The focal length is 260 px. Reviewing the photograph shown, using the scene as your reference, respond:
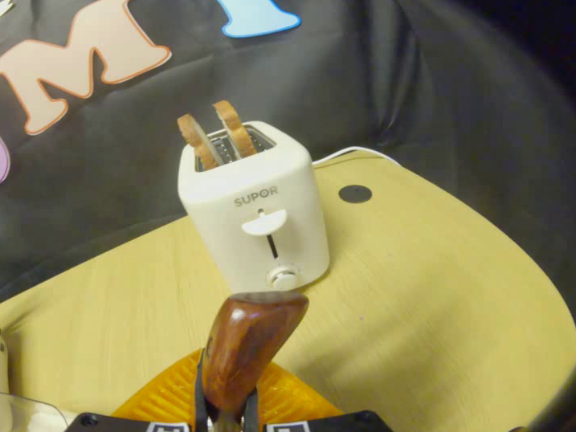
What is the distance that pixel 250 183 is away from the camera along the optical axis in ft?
0.662

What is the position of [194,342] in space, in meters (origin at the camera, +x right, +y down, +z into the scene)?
(-0.101, 0.164, 0.247)

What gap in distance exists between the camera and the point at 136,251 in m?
0.418

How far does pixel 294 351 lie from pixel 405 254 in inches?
7.48

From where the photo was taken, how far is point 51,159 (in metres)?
0.388

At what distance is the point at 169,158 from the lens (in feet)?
1.647

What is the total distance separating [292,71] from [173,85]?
24.1 centimetres

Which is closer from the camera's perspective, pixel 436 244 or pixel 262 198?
pixel 262 198

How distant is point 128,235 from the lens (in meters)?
0.554

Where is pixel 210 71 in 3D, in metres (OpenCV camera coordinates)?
(-0.130, -0.339, 0.432)

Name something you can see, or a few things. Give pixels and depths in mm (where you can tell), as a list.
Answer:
- white toaster (255, 211): 212 mm
- clear box (22, 424)
- wooden spoon (243, 339): 71 mm
- yellow wooden table (435, 292): 251 mm

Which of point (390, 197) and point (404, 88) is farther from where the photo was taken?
point (404, 88)

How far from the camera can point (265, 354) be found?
0.076 metres

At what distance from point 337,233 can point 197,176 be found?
0.215 m

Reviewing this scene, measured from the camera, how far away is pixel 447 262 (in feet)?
0.918

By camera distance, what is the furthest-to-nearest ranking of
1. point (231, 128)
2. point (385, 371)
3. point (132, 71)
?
point (132, 71) → point (231, 128) → point (385, 371)

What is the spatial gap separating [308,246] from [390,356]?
0.498ft

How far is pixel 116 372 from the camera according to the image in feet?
0.687
